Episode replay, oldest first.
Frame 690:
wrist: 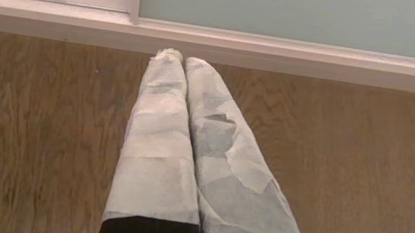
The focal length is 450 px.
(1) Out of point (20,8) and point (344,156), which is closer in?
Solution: Point (20,8) is closer.
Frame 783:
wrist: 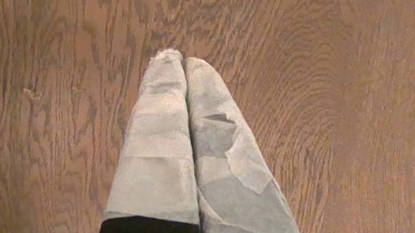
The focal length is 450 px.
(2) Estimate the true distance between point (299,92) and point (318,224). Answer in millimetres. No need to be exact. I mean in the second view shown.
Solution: approx 186 mm
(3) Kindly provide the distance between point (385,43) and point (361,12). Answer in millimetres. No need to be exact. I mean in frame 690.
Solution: Just about 98 mm.
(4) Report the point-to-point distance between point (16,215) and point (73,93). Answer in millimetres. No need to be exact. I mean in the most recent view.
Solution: Looks like 179 mm.
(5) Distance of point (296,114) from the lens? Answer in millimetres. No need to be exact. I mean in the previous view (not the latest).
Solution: 821 mm.
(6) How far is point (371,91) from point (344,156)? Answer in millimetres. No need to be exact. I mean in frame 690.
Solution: They're about 141 mm apart.
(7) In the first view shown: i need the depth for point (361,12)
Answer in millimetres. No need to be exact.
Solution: Roughly 669 mm.
